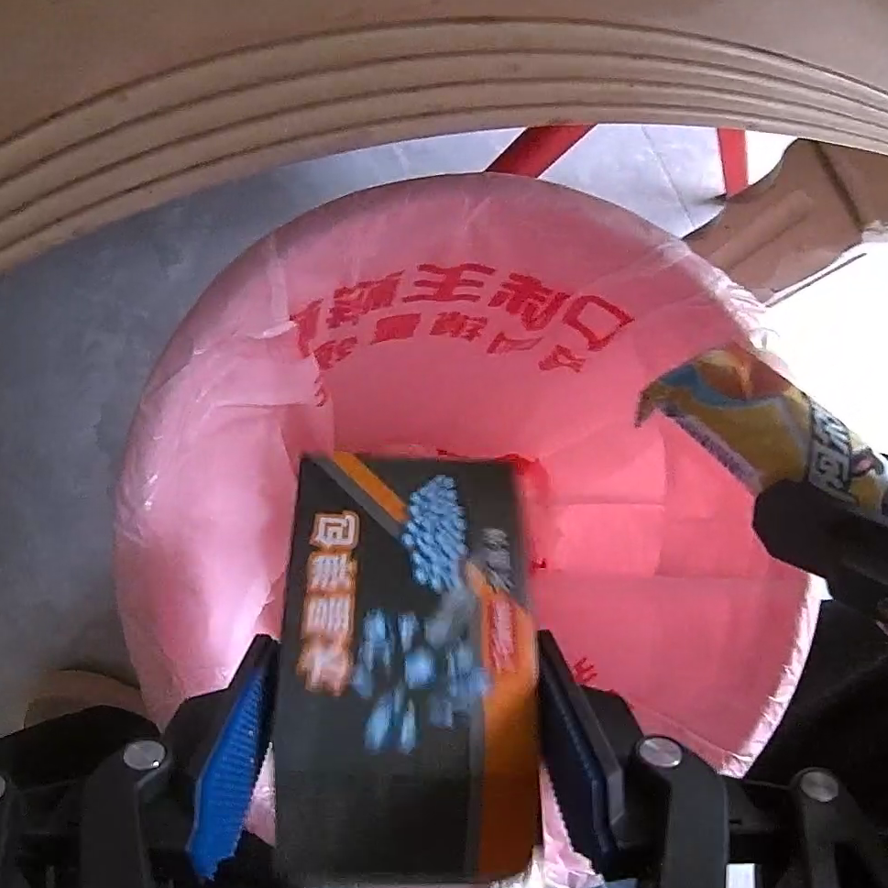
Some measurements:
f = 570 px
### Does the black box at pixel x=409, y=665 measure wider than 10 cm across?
no

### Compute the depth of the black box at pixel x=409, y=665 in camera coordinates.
about 101 mm

